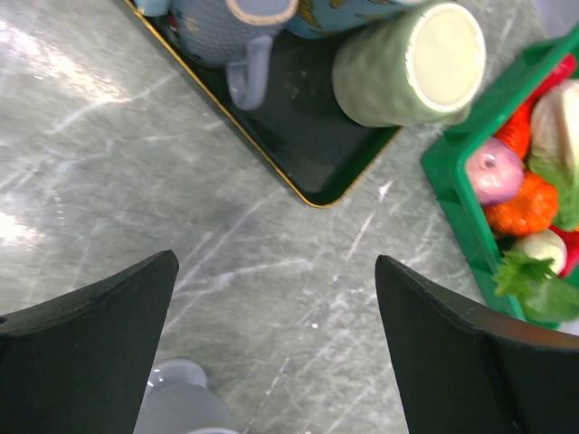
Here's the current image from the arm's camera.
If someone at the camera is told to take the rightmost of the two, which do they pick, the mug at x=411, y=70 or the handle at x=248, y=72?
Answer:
the mug
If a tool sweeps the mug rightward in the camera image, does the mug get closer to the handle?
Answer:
no
